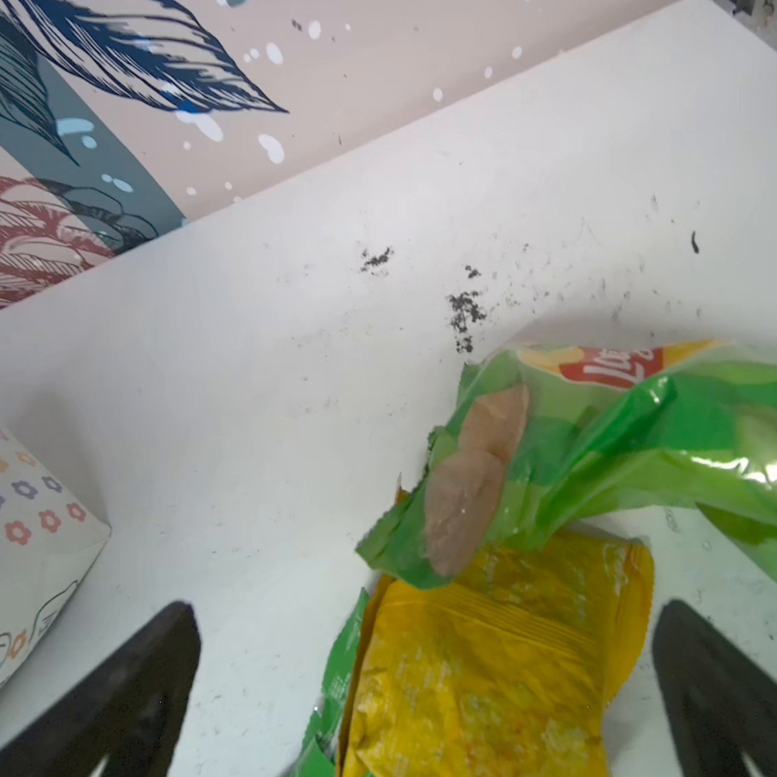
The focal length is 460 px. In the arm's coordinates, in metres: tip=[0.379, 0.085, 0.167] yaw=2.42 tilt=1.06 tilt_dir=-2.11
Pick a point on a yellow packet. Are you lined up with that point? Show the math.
Yellow packet: pixel (491, 667)
Spot straight below the gripper: (504, 649)
Error right in the picture ≈ -0.005 m
Error up in the picture ≈ -0.005 m
Picture right, in the arm's axes = (cos(yaw), sin(yaw)) = (cos(2.42), sin(2.42)) = (-0.751, 0.661)
Picture up, in the arm's axes = (-sin(yaw), cos(yaw)) = (-0.661, -0.751)
Move = error right * picture right + error up * picture up = -0.005 * (-0.751, 0.661) + (-0.005) * (-0.661, -0.751) = (0.007, 0.000) m
Goal = tip + move = (0.379, 0.085) + (0.007, 0.000) = (0.386, 0.085) m
Distance to move = sqrt(0.007^2 + 0.000^2) = 0.007 m
Lined up (within 0.02 m)? 0.007 < 0.02, so yes
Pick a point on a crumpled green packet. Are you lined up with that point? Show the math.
Crumpled green packet: pixel (769, 468)
Spot straight below the gripper: (504, 649)
Error right in the picture ≈ 0.078 m
Error up in the picture ≈ 0.031 m
Picture right, in the arm's axes = (cos(yaw), sin(yaw)) = (cos(2.42), sin(2.42)) = (-0.751, 0.661)
Picture up, in the arm's axes = (-sin(yaw), cos(yaw)) = (-0.661, -0.751)
Move = error right * picture right + error up * picture up = 0.078 * (-0.751, 0.661) + 0.031 * (-0.661, -0.751) = (-0.079, 0.028) m
Goal = tip + move = (0.379, 0.085) + (-0.079, 0.028) = (0.300, 0.113) m
Distance to move = sqrt((-0.079)^2 + 0.028^2) = 0.084 m
Lined up (within 0.02 m)? 0.084 >= 0.02, so no
